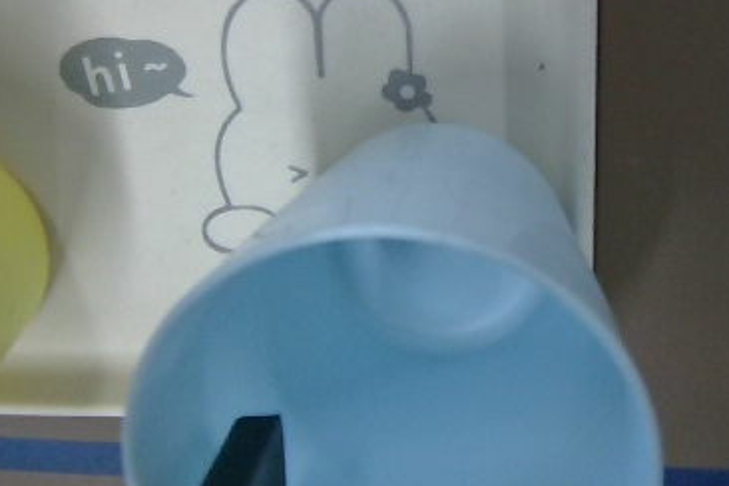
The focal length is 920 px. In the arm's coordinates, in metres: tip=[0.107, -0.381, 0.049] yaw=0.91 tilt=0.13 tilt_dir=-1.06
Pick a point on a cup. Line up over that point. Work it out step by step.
Cup: at (415, 315)
Where the gripper would land: (545, 411)
Error right in the picture: about -0.029 m
Error up in the picture: about -0.001 m
Picture right, in the arm's axes = (cos(yaw), sin(yaw)) = (cos(0.91), sin(0.91)) = (0.614, 0.790)
Picture up, in the arm's axes = (-sin(yaw), cos(yaw)) = (-0.790, 0.614)
Move = error right * picture right + error up * picture up = -0.029 * (0.614, 0.790) + (-0.001) * (-0.790, 0.614) = (-0.017, -0.024) m
New position = tip + move = (0.107, -0.381) + (-0.017, -0.024) = (0.090, -0.405) m
Length of the move = sqrt((-0.017)^2 + (-0.024)^2) = 0.029 m
Lined up to begin with (within 0.02 m)? 0.029 >= 0.02, so no
